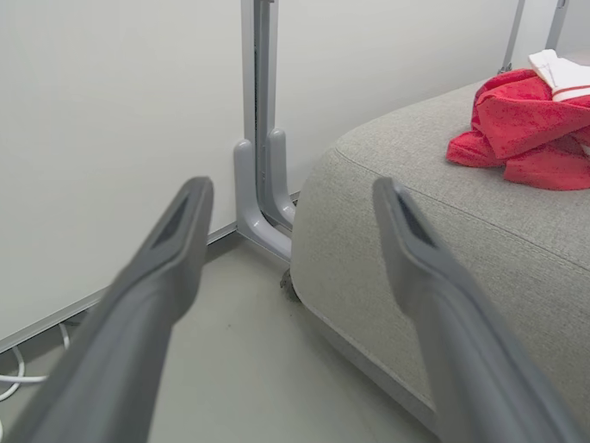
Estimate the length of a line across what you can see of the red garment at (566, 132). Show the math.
Real span ≈ 9.4 cm
Opposite edges: (558, 189), (574, 86)
Span in the image = sqrt((574 - 558)^2 + (189 - 86)^2) = 104 px
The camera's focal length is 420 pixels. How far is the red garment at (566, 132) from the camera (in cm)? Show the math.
Depth = focal length * real span / span in the image = 420 * 9.4 / 104 = 38.0 cm
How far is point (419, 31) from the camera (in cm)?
103.1
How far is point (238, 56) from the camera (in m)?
0.68
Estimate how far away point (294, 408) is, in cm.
56.4
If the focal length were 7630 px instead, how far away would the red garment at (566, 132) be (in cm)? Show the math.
Depth = focal length * real span / span in the image = 7630 * 9.4 / 104 = 689.6 cm
